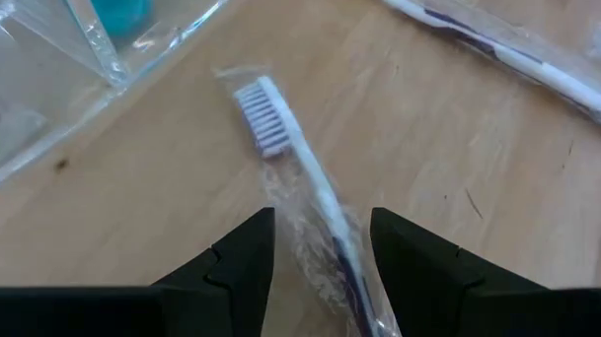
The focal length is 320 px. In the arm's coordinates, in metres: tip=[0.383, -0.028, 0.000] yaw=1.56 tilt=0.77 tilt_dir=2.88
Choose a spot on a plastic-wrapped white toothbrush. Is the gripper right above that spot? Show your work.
Plastic-wrapped white toothbrush: pixel (313, 204)
Spot straight below the gripper: (317, 221)
Gap right in the image ≈ -0.002 m
Gap up in the image ≈ 0.006 m
Image right, in the arm's axes = (cos(yaw), sin(yaw)) = (cos(1.56), sin(1.56)) = (0.011, 1.000)
Image up, in the arm's axes = (-sin(yaw), cos(yaw)) = (-1.000, 0.011)
Move = gap right × image right + gap up × image up = -0.002 × (0.011, 1.000) + 0.006 × (-1.000, 0.011) = (-0.006, -0.002) m
New position = tip + move = (0.383, -0.028) + (-0.006, -0.002) = (0.377, -0.030) m
Distance to move = √((-0.006)² + (-0.002)²) = 0.006 m
Lined up (within 0.02 m)? 0.006 < 0.02, so yes
